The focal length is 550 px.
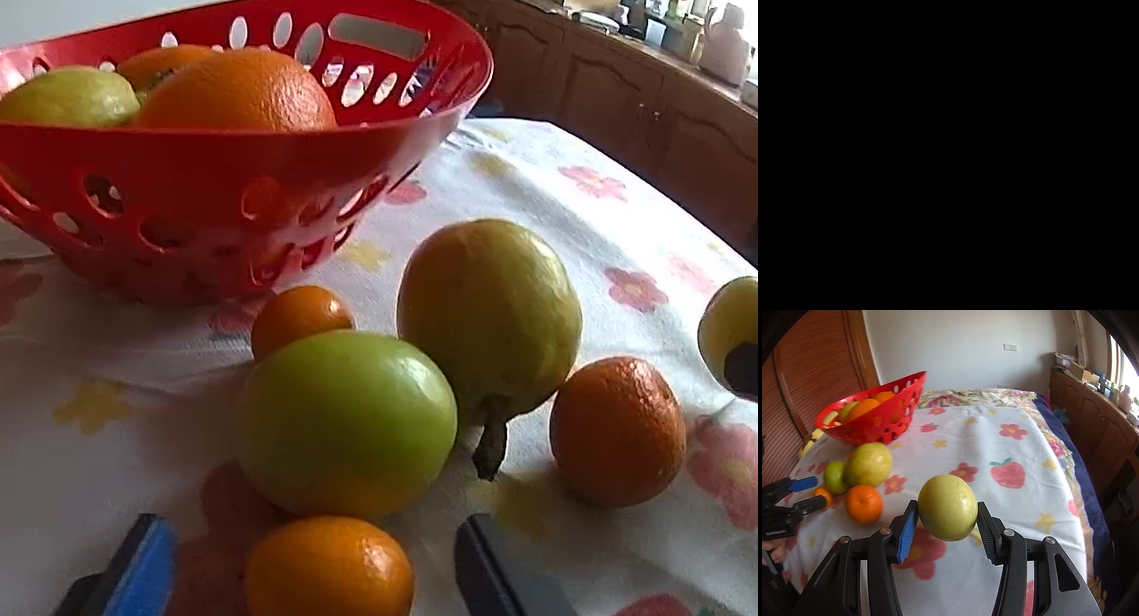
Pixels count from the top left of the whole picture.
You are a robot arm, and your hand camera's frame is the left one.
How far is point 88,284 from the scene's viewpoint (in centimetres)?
20.8

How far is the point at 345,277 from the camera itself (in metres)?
0.23

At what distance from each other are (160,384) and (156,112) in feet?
0.30

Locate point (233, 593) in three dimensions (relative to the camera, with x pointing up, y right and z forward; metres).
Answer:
(-0.072, -0.036, 0.122)

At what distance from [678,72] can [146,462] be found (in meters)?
1.45

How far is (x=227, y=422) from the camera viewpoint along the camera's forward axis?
0.541 ft

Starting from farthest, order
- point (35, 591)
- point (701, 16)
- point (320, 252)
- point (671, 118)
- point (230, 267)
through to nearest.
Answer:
point (701, 16)
point (671, 118)
point (320, 252)
point (230, 267)
point (35, 591)

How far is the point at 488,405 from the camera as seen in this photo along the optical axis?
0.499ft

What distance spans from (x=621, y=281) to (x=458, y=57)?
0.444ft

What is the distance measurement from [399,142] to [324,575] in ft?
0.37

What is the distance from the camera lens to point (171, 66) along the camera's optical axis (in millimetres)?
216

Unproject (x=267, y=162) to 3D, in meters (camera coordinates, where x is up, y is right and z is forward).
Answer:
(0.036, -0.026, 0.128)

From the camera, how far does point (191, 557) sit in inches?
5.03

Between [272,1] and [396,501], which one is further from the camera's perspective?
[272,1]

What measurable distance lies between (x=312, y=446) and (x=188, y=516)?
1.97 inches

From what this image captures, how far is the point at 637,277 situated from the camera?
0.880 feet

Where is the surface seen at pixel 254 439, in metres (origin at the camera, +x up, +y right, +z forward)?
(-0.031, -0.029, 0.125)

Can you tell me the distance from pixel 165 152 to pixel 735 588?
212mm

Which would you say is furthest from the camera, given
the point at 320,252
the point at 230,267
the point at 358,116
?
the point at 358,116

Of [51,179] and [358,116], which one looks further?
[358,116]

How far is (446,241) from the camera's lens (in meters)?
0.17

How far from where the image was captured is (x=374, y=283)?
23.1 cm

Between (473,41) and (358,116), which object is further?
(358,116)
